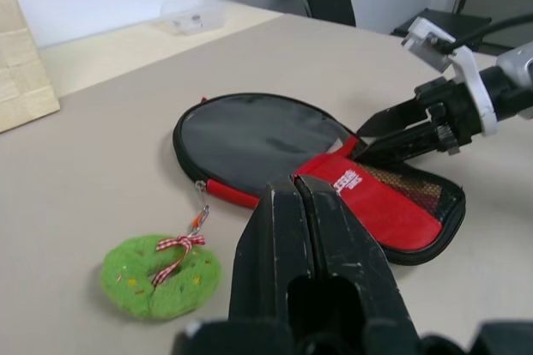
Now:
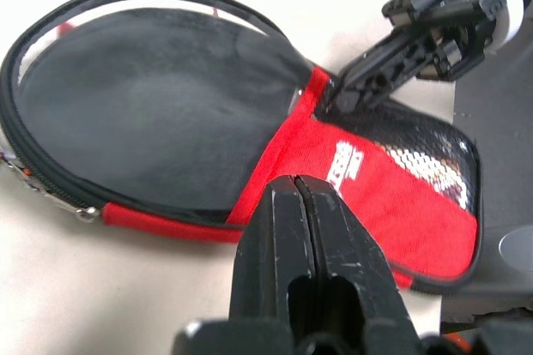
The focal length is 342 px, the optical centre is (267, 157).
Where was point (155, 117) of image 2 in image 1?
hidden
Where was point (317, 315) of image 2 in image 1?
on the gripper
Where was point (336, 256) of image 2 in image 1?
on the gripper
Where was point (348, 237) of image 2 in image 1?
on the gripper
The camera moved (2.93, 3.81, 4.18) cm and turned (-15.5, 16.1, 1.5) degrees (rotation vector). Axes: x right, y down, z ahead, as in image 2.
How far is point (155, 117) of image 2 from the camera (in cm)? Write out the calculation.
In image 1: hidden, so can't triangulate
Estimated depth ~ 16.9 cm
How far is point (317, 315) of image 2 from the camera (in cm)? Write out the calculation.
In image 1: it moves with the camera, so can't triangulate
Estimated depth ~ 6.1 cm
